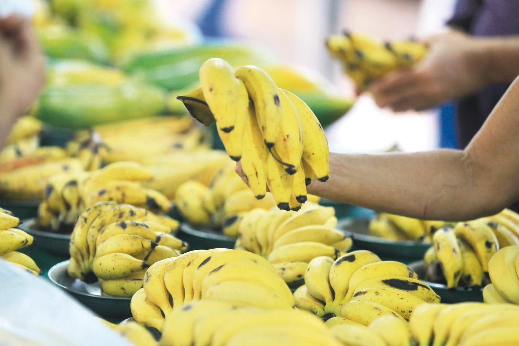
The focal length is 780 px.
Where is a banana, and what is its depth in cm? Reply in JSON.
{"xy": [247, 276], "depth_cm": 93.5}
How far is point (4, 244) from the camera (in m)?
1.081
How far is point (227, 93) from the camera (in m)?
0.934
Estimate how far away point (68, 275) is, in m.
1.212
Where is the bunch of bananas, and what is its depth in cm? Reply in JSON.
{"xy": [208, 284], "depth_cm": 93.0}
